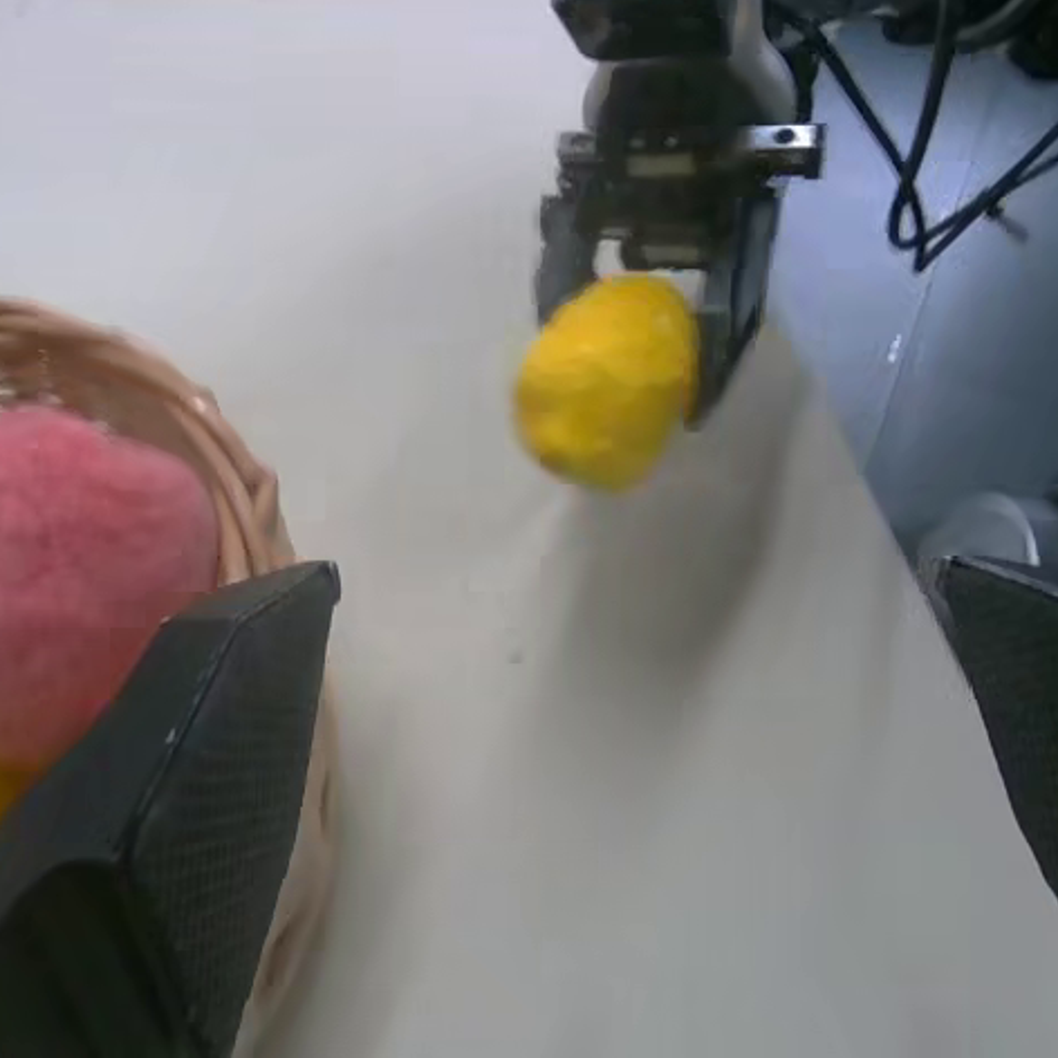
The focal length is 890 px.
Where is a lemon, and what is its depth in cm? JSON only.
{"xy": [608, 384], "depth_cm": 21.0}
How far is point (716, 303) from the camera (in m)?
0.24
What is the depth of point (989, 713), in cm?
9.1
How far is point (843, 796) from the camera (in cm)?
24.6
